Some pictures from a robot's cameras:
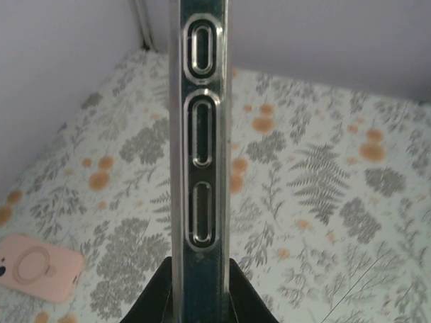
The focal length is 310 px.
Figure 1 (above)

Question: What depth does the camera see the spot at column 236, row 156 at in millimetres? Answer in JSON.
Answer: {"result_mm": 562}

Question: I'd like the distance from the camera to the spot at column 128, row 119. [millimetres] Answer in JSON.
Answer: {"result_mm": 633}

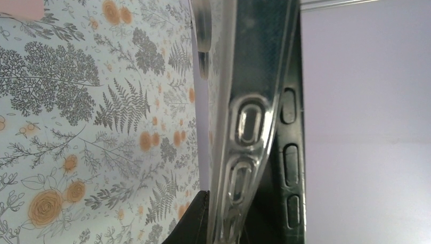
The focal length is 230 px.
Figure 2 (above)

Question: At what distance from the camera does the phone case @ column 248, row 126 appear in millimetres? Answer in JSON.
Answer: {"result_mm": 49}

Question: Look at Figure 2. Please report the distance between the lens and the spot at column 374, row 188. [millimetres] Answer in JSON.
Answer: {"result_mm": 678}

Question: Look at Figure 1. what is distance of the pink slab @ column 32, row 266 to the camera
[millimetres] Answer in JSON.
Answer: {"result_mm": 446}

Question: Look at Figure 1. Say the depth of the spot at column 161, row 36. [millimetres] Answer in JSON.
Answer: {"result_mm": 788}

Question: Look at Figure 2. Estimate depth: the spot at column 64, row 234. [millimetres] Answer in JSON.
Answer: {"result_mm": 287}

